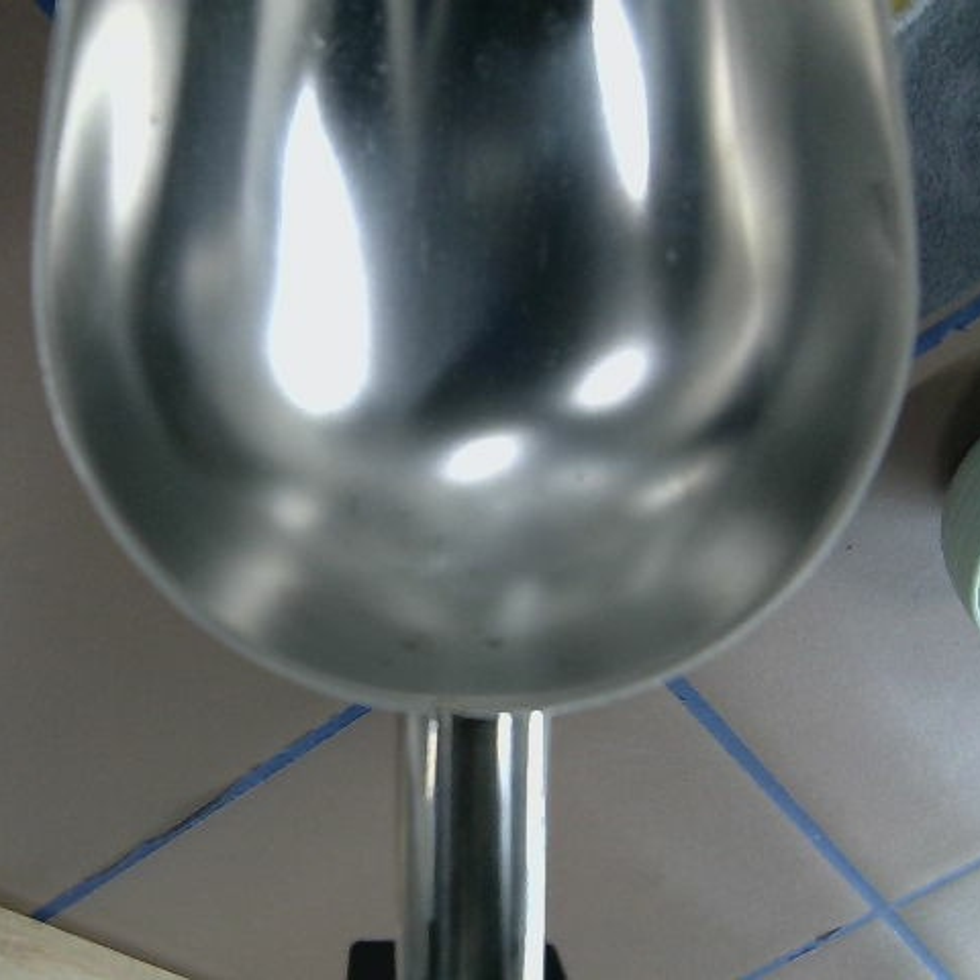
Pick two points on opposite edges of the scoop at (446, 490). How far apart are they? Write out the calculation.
Physical size ≈ 11.5 cm
Opposite edges: (90, 490), (860, 490)
Size in pixels = 860 - 90 = 770 px
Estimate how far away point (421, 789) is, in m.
0.112
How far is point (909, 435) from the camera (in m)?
0.394
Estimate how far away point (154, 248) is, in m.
0.124
